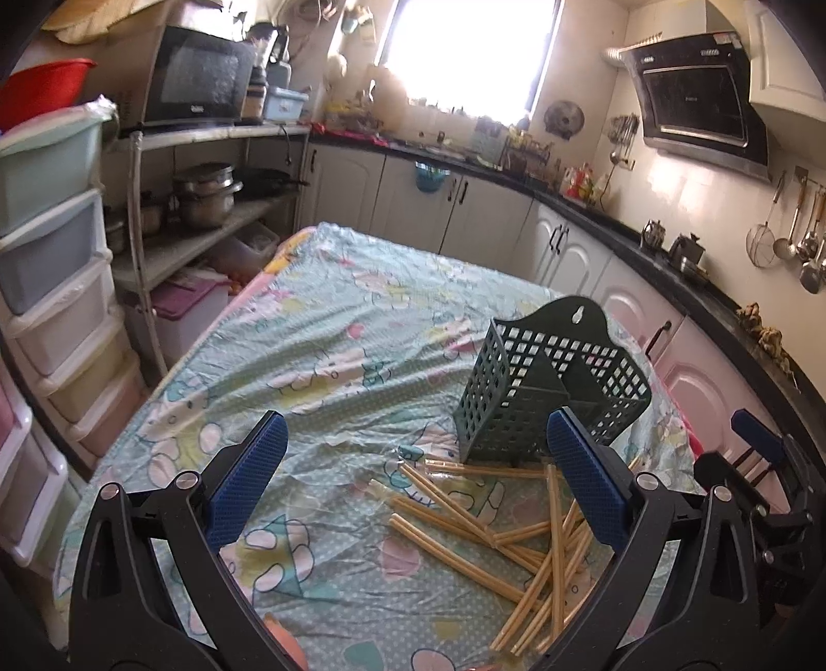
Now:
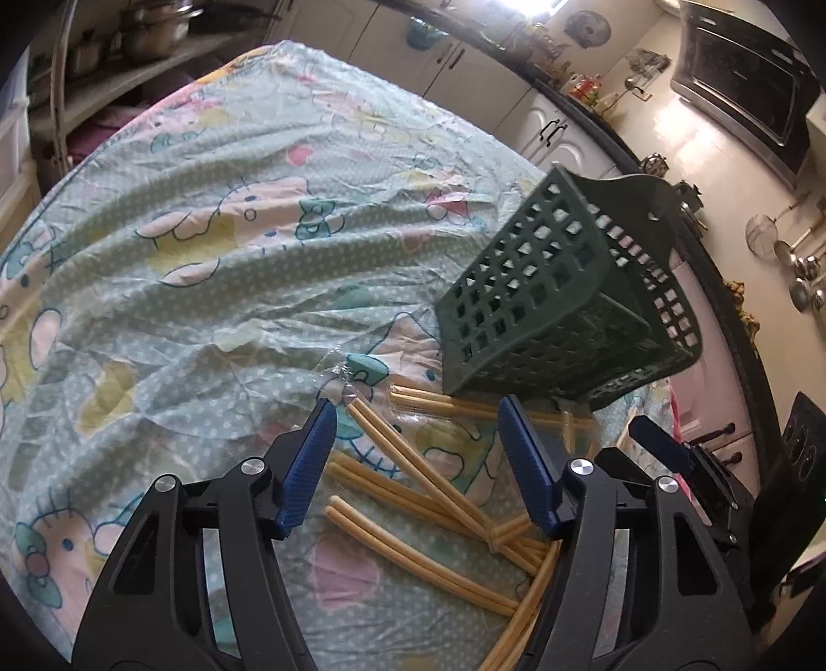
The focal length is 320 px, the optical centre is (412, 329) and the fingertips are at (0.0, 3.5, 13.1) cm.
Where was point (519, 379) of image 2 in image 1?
[505, 447]
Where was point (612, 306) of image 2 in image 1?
[532, 390]
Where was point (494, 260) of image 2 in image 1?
[474, 381]
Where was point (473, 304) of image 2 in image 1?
[468, 408]
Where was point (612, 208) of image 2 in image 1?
[543, 327]
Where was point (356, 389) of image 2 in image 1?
[405, 462]
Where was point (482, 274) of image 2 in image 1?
[471, 390]
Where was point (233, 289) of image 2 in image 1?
[331, 416]
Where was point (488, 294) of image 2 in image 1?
[473, 400]
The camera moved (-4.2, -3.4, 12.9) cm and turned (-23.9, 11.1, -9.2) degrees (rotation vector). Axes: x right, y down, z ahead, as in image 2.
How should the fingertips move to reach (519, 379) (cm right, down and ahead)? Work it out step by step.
Match in image 1: (505, 447)
Lens distortion: small
Without the rotation = (505, 447) rotated by (23.9, -11.1, 9.2) degrees = (428, 314)
Parallax in x = 428 - 519 = -91 px
Pixels from centre = 428 - 412 = 16 px
Depth = (focal length * move right - pixels from centre * move ahead) / parallax = (320 * (-4.2) - 16 * 12.9) / (-91) = (-1344 - 206.4) / (-91) = -1550.4 / (-91) = 17.0 cm
Right of the camera ≈ 6.0 cm
Down from the camera ≈ 2.8 cm
From the fingertips = (right, down, depth) - fingertips = (6.0, 2.8, 17.0) - (0.0, 3.5, 13.1) = (6.0, -0.7, 3.9) cm
Would the fingertips close on that exact spot? no
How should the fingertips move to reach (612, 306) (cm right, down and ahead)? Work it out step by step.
Match in image 1: (532, 390)
Lens distortion: too large to triangulate
Estimated depth ≈ 11.1 cm
Right of the camera ≈ 8.1 cm
Down from the camera ≈ -0.9 cm
From the fingertips = (right, down, depth) - fingertips = (8.1, -0.9, 11.1) - (0.0, 3.5, 13.1) = (8.1, -4.4, -2.0) cm
Would the fingertips close on that exact spot? no
